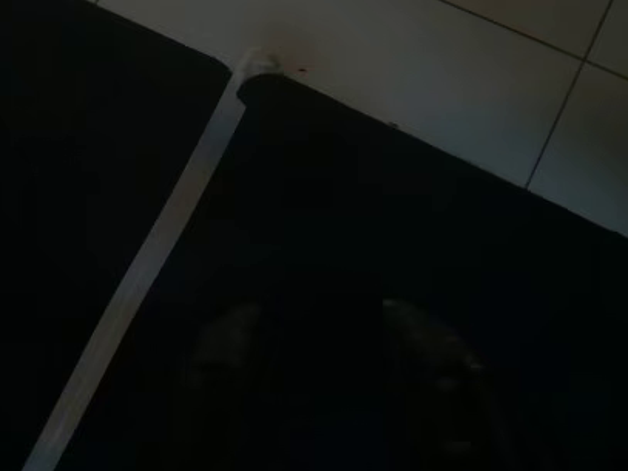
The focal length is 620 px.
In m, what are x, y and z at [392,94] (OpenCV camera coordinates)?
(0.091, -0.162, 0.732)

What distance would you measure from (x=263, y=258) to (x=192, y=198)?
0.11m

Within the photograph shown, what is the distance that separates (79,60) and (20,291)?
0.28m

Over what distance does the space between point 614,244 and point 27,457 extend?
0.68m

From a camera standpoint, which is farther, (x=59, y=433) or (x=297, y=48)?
(x=297, y=48)

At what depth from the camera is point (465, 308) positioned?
673 millimetres

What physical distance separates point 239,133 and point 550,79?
367mm

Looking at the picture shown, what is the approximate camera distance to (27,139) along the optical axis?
0.71 metres

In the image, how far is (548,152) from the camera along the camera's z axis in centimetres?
72.1

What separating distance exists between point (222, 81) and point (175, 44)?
0.08 m

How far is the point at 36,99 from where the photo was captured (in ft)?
2.37

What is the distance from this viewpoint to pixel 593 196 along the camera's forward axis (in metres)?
0.71

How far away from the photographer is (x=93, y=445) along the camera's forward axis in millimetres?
634

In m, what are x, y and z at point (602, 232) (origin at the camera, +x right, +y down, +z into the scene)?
(0.319, -0.003, 0.698)

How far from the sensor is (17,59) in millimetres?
732

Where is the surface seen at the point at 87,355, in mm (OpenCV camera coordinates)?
(-247, 131, 657)

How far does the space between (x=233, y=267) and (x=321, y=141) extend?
0.18 meters

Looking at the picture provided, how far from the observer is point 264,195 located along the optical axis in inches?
27.57

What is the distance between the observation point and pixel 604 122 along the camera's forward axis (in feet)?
2.40

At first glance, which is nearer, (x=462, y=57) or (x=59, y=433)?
(x=59, y=433)
